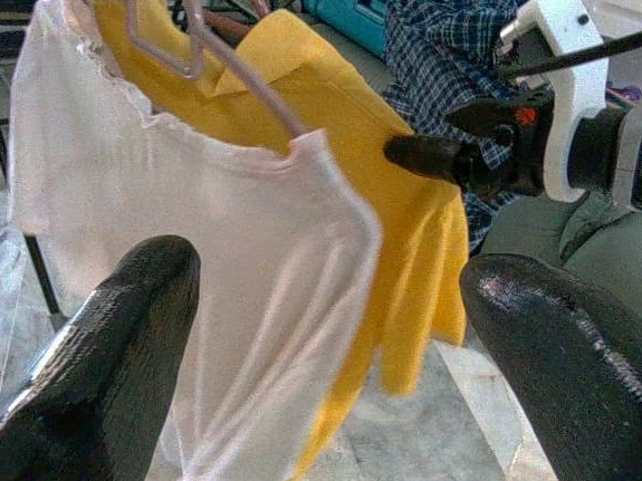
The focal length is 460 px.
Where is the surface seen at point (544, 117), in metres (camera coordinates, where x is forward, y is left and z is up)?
(0.251, -0.123, 0.068)

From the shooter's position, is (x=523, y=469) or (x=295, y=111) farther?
(x=523, y=469)

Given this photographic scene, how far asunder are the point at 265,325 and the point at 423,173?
0.483 ft

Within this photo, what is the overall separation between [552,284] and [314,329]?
0.217 metres

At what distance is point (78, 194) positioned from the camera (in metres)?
0.410

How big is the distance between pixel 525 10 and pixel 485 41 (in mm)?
326

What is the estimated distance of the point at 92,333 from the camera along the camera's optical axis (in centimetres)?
6.3

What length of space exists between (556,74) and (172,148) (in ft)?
0.773

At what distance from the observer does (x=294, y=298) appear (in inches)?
11.50

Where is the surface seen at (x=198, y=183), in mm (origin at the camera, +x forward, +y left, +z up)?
(308, 84, 39)

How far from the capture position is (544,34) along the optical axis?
0.231 meters

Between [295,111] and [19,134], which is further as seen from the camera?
[19,134]

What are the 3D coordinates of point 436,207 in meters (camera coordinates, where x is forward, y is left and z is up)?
(0.329, -0.083, 0.024)

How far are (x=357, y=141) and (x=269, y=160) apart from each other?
0.263ft

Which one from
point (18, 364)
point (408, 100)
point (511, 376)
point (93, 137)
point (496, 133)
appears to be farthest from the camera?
point (18, 364)

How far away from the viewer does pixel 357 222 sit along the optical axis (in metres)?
0.260

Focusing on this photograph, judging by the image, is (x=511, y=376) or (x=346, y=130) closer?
(x=511, y=376)

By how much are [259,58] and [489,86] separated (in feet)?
1.206

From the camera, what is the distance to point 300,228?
0.280 metres

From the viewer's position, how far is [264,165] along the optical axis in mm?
273

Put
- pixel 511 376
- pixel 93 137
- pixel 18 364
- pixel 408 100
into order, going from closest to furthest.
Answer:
pixel 511 376 → pixel 93 137 → pixel 408 100 → pixel 18 364

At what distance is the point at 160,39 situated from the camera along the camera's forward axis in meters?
0.294

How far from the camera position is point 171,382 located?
0.082m
